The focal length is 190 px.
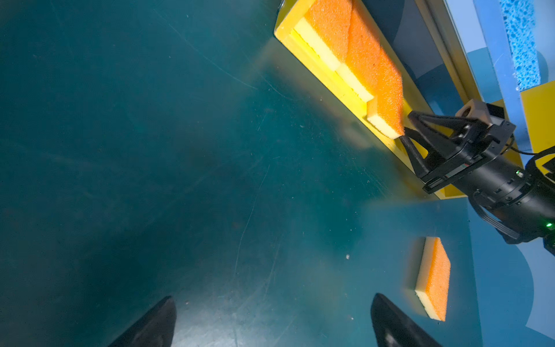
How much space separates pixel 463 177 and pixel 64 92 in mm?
375

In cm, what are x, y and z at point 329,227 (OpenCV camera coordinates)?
(6.1, 4.1, 21.3)

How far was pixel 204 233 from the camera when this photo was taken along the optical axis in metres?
0.135

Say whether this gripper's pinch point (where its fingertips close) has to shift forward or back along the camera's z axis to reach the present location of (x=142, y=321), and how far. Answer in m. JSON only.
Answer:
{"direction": "back", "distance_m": 0.021}

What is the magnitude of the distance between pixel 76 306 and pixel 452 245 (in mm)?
646

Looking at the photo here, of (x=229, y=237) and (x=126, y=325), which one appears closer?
(x=126, y=325)

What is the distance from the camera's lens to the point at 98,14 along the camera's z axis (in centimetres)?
11.7

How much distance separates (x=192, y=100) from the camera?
5.65 inches

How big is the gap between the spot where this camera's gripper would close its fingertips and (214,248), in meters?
0.061

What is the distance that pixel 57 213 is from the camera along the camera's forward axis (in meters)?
0.096

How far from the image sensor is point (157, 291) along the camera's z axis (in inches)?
4.54

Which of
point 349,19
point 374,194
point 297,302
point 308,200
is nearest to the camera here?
point 297,302

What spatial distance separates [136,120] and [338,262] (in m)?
0.217

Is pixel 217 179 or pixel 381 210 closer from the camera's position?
pixel 217 179

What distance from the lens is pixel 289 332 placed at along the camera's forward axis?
0.165m

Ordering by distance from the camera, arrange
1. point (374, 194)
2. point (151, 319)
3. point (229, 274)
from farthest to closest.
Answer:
1. point (374, 194)
2. point (229, 274)
3. point (151, 319)

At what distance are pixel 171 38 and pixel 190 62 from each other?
18mm

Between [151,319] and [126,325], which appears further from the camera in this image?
[126,325]

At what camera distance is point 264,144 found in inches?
6.96

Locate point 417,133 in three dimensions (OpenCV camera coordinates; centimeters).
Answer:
(21.5, -7.7, 28.9)

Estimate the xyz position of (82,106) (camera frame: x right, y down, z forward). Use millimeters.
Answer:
(-106, -42, 107)

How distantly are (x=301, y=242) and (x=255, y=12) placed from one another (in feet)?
0.707

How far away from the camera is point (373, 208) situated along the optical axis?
0.274 metres

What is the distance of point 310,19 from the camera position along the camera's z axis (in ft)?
0.617

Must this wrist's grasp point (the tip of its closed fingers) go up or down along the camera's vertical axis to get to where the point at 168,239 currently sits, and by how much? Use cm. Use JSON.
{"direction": "up", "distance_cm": 2.1}

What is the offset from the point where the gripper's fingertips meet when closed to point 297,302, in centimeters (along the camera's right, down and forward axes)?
(2.2, 4.5, 8.0)

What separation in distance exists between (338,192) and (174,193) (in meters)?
0.176
